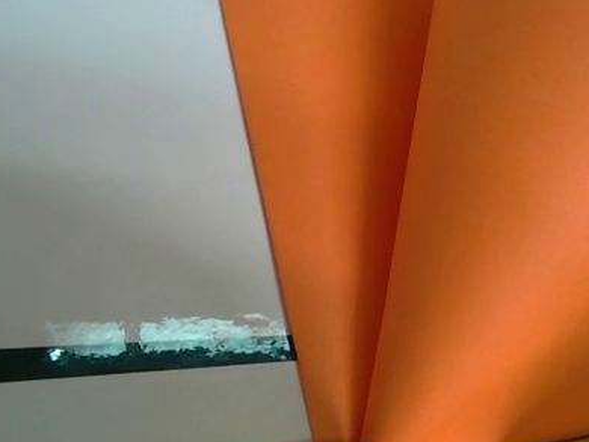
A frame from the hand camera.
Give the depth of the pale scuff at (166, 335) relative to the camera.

About 8 cm.

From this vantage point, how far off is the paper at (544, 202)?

About 8 cm.

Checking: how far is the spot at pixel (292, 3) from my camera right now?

About 9 cm.

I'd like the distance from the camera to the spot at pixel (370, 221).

About 10 cm.

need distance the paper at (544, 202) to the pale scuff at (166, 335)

About 6 cm.

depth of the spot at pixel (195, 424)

About 8 cm.

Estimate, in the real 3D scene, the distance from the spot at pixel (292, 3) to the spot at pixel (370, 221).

About 4 cm.

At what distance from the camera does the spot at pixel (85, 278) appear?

About 8 cm.

